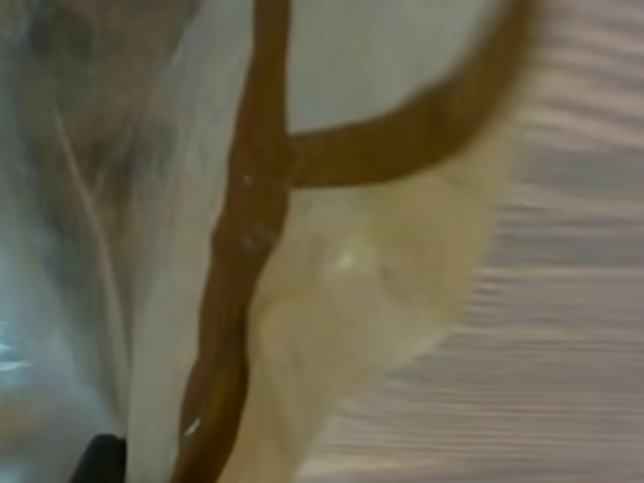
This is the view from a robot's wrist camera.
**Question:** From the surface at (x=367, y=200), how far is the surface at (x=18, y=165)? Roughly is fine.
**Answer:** The straight-line distance between the surface at (x=367, y=200) and the surface at (x=18, y=165) is 9 cm.

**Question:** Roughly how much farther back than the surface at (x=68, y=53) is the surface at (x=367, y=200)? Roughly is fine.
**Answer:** Behind the surface at (x=68, y=53), at a greater camera distance, sits the surface at (x=367, y=200), by 4 cm.

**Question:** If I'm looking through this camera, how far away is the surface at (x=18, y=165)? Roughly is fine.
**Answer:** The depth of the surface at (x=18, y=165) is 16 cm.

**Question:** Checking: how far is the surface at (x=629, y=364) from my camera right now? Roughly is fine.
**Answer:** The surface at (x=629, y=364) is at a depth of 25 cm.

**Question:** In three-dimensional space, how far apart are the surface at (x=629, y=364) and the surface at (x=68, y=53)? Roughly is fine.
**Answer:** Taking depth into account, the surface at (x=629, y=364) and the surface at (x=68, y=53) are 20 cm apart.

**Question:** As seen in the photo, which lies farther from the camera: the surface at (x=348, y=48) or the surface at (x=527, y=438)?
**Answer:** Comparing the surface at (x=348, y=48) with the surface at (x=527, y=438), the object at greater depth is the surface at (x=527, y=438).

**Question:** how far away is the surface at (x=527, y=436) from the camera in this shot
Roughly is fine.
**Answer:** In camera coordinates, the surface at (x=527, y=436) has a depth of 25 cm.

